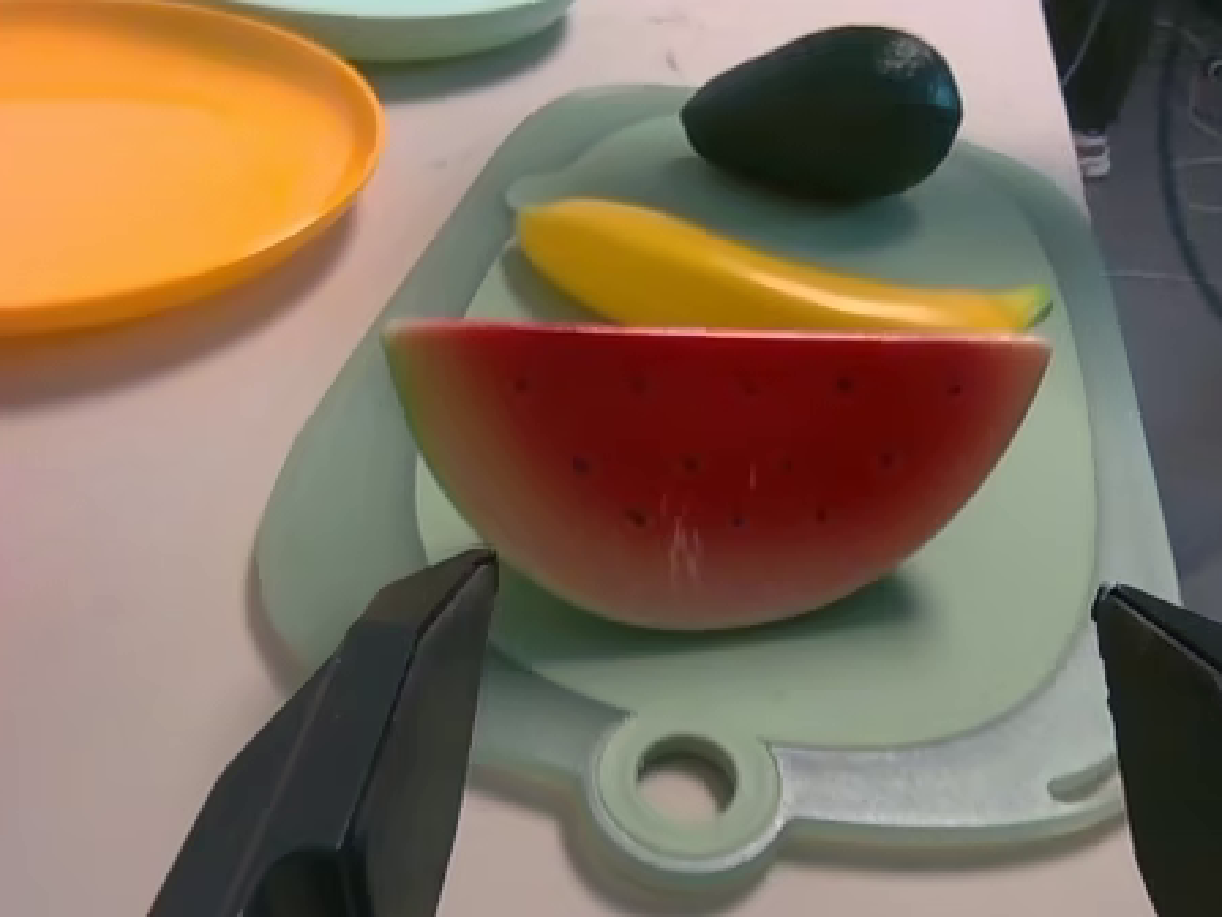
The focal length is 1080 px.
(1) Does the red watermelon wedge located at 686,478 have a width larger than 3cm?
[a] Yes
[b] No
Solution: a
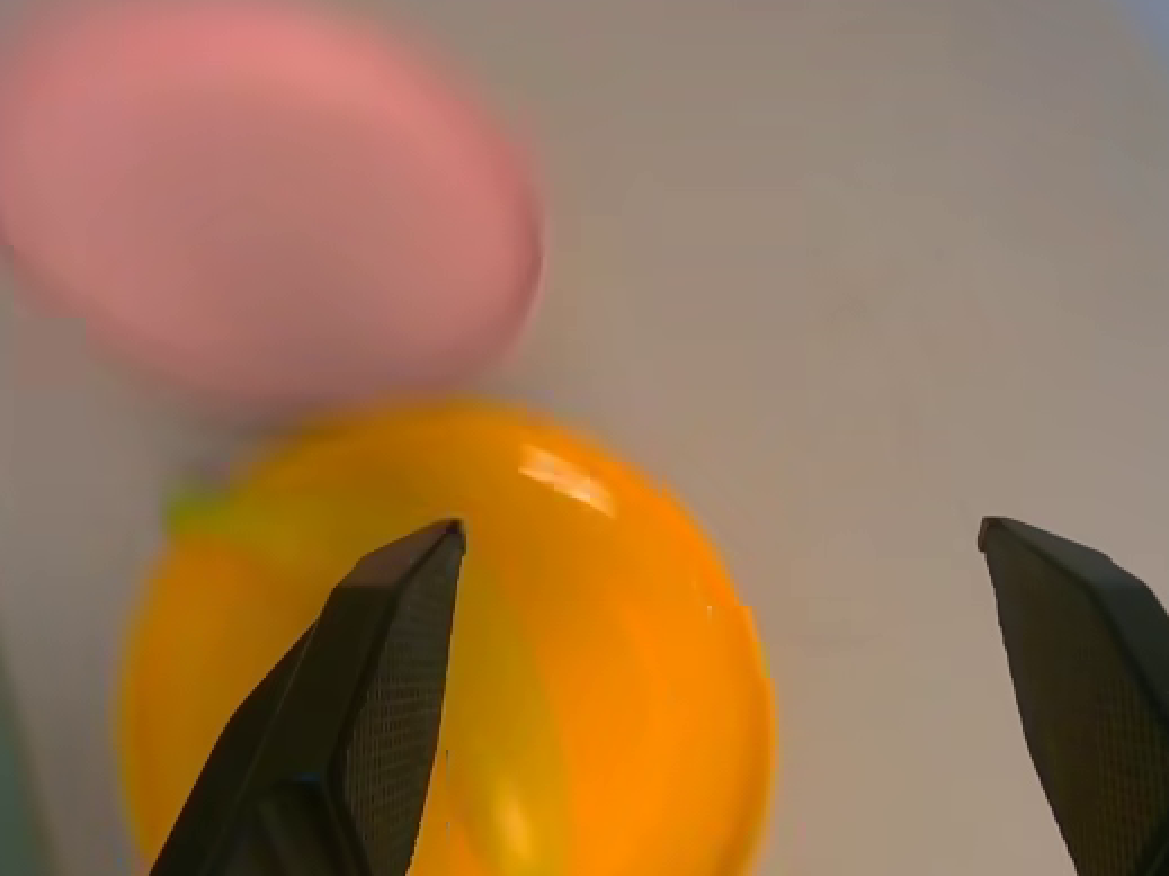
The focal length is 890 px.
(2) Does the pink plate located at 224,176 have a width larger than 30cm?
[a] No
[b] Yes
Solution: a
